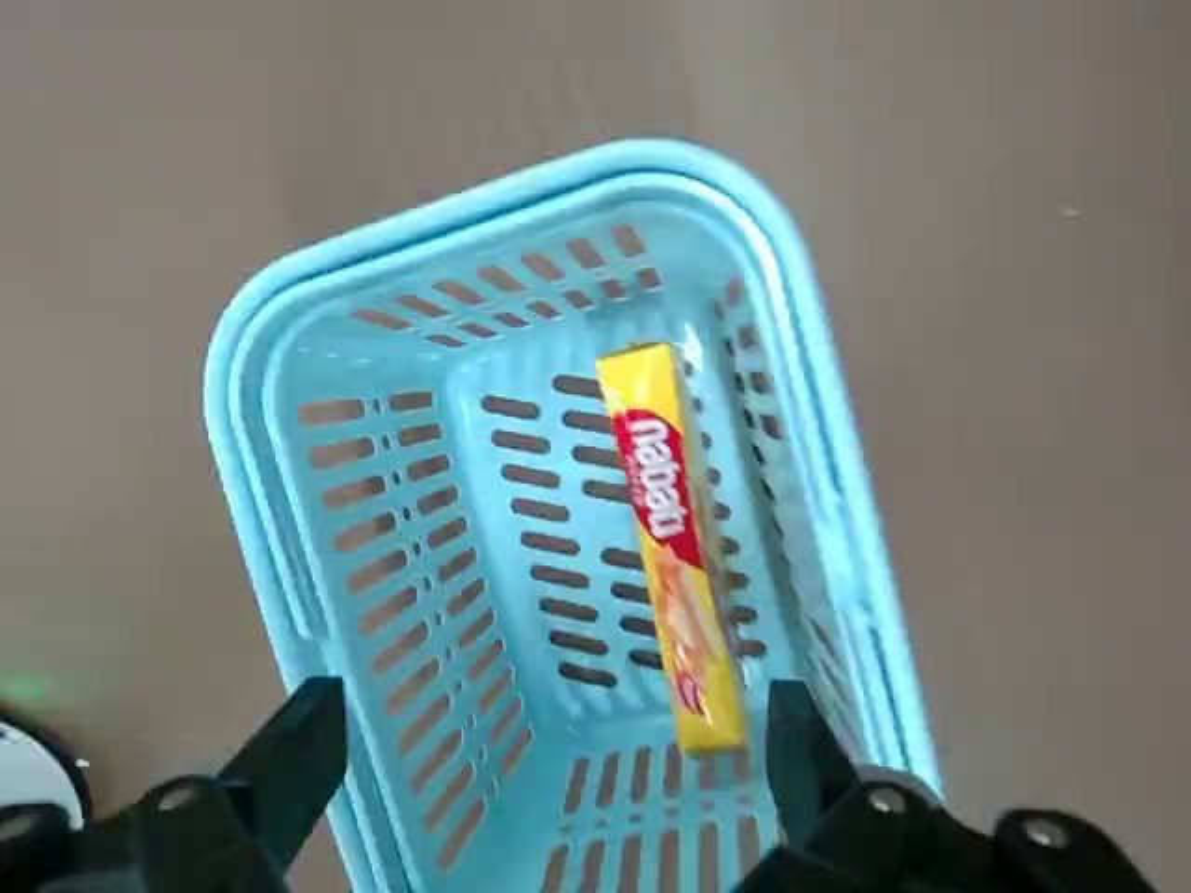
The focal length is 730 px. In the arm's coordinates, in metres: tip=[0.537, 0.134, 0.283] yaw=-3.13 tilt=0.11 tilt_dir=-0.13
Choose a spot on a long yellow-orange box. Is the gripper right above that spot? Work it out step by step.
Long yellow-orange box: at (676, 540)
Going straight down, the gripper lands at: (633, 519)
Error right in the image ~ 0.020 m
Error up in the image ~ -0.010 m
Image right, in the arm's axes = (cos(yaw), sin(yaw)) = (cos(-3.13), sin(-3.13)) = (-1.000, -0.012)
Image up, in the arm's axes = (-sin(yaw), cos(yaw)) = (0.012, -1.000)
Move = error right * image right + error up * image up = 0.020 * (-1.000, -0.012) + (-0.010) * (0.012, -1.000) = (-0.020, 0.010) m
New position = tip + move = (0.537, 0.134) + (-0.020, 0.010) = (0.517, 0.144) m
Length of the move = sqrt((-0.020)**2 + 0.010**2) = 0.022 m
Lined up (within 0.02 m)? 0.022 >= 0.02, so no
